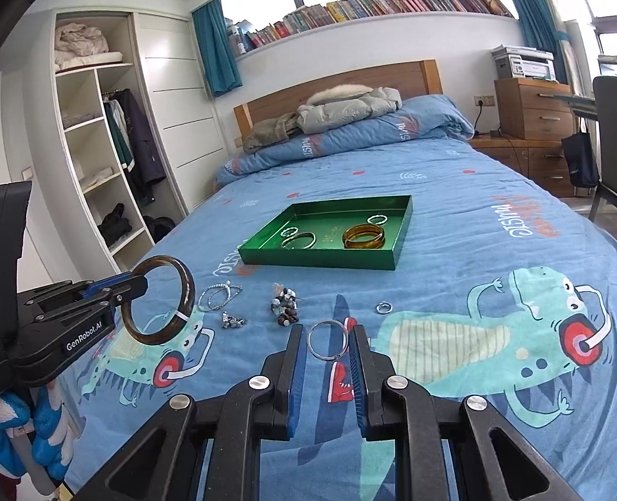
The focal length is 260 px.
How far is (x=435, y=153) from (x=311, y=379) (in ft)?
3.365

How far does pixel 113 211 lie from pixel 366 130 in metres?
1.564

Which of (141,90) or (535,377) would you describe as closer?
(535,377)

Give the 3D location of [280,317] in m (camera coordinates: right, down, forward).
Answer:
(-0.038, 0.088, 0.338)

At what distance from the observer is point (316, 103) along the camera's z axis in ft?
4.775

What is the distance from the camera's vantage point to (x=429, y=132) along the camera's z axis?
4.040 feet

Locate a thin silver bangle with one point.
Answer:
[328, 340]

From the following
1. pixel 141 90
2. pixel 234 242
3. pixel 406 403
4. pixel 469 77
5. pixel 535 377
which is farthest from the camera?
pixel 469 77

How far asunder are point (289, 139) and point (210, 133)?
0.882 metres

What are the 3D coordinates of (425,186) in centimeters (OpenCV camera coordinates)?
(30.6, -17.2, 63.2)

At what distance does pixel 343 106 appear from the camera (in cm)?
131.7

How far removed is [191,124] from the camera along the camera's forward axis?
5.596ft

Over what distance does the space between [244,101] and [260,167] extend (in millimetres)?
822

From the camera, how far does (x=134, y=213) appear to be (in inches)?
52.64

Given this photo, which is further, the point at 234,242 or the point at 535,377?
the point at 234,242

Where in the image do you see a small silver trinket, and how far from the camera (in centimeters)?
(232, 321), 37.3 centimeters

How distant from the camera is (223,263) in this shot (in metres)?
0.548

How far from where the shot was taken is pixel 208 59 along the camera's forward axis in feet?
5.392

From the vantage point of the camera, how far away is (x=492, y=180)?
0.569 metres

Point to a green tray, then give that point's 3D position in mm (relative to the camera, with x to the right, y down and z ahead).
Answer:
(317, 262), at (15, 19, 425)
